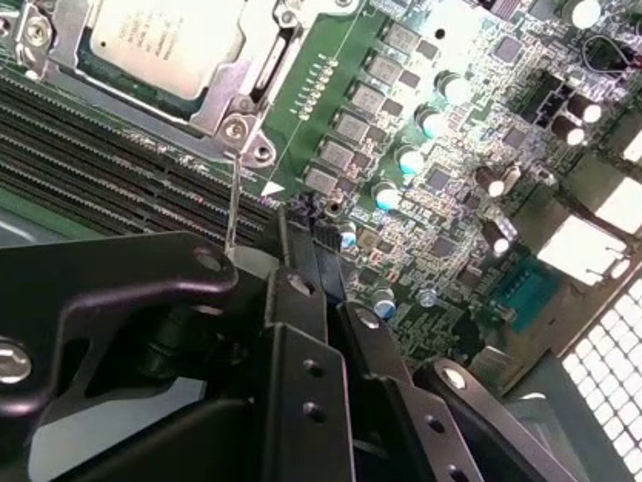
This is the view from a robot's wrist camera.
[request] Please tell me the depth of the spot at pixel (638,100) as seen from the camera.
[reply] Approximately 21.1 cm.
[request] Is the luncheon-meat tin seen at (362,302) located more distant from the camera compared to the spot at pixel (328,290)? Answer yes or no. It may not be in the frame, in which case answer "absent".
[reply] absent
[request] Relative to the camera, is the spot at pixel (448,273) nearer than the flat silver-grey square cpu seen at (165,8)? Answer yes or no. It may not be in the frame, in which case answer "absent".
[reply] No.
